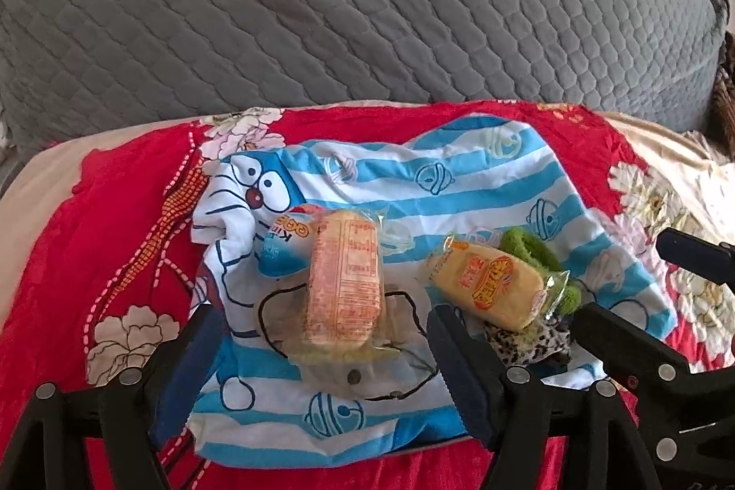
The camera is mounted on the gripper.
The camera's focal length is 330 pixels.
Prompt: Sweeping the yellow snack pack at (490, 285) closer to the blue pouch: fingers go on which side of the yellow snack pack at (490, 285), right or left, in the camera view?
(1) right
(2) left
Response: 1

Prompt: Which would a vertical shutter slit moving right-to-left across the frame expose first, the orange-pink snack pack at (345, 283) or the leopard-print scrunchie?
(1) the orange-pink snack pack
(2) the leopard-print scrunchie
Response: 2

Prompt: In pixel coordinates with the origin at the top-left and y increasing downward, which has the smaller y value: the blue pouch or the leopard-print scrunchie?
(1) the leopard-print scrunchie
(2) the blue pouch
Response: 2

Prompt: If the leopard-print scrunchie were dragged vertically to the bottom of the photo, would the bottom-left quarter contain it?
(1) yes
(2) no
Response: 2

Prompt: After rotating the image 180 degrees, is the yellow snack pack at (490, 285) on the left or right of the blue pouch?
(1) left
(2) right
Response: 1

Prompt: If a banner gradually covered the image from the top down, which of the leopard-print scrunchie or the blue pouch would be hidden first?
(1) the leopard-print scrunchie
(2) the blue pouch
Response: 2

